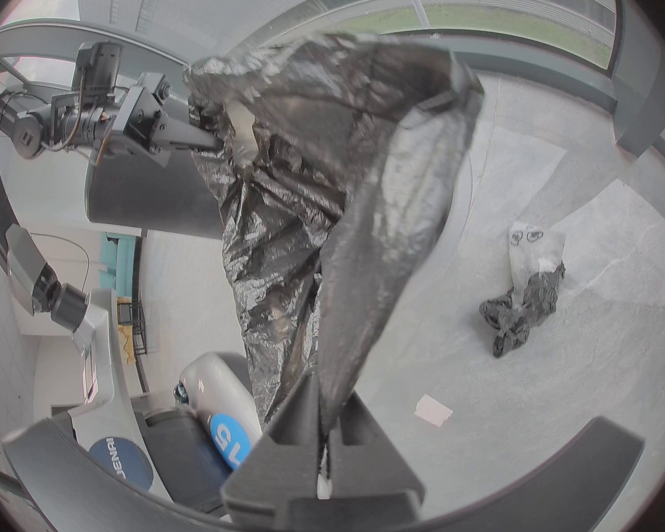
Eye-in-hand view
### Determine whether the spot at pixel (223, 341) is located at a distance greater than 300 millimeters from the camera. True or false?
true

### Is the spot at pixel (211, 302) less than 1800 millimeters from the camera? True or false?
true

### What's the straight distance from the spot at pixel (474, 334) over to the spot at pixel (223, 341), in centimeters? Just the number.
80.1

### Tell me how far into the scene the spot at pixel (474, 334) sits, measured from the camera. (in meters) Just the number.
0.282

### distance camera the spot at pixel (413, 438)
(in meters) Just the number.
0.310

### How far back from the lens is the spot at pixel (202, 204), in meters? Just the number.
0.370

